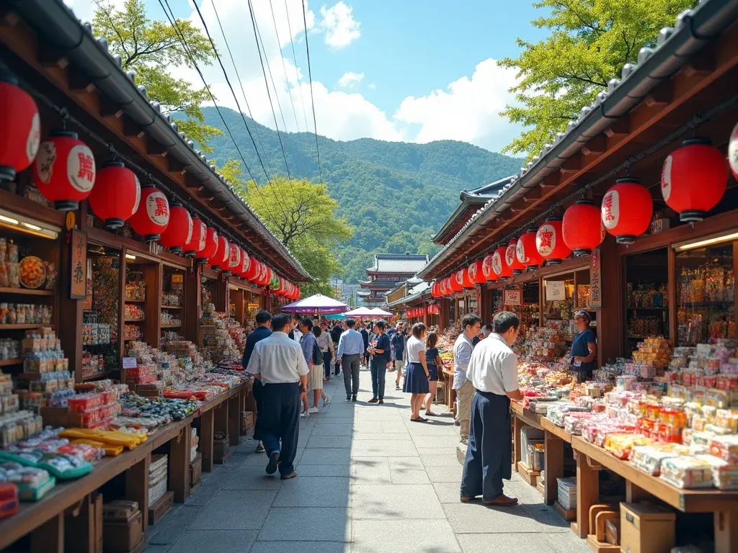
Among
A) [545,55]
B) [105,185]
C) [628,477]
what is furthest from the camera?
[545,55]

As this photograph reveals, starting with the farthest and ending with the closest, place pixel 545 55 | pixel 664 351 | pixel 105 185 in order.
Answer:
pixel 545 55 > pixel 664 351 > pixel 105 185

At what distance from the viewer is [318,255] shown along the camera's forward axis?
38812 mm

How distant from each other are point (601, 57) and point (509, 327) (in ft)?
43.4

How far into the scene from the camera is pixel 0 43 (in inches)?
150

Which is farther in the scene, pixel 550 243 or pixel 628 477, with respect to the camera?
pixel 550 243

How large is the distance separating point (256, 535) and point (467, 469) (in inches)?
95.5

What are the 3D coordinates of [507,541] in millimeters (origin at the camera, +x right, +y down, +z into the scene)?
(1270, 2437, 5395)

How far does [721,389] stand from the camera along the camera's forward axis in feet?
14.9

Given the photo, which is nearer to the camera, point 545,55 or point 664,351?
point 664,351

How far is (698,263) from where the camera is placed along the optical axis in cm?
651

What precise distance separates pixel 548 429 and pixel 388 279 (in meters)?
57.3

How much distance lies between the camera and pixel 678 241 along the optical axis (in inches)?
251

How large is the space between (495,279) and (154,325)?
21.9 ft

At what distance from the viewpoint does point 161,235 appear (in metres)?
7.45

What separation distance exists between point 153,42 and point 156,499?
19439 millimetres

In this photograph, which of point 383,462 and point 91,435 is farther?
point 383,462

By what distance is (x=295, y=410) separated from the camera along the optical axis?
764cm

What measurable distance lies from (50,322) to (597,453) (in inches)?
214

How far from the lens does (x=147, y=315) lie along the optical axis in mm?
9391

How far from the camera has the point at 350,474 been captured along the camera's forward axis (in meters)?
7.71

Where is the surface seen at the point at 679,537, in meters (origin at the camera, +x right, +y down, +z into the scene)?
(2.54, 2.14, 4.79)

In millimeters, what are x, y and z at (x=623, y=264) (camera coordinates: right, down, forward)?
(3343, -156, 7715)
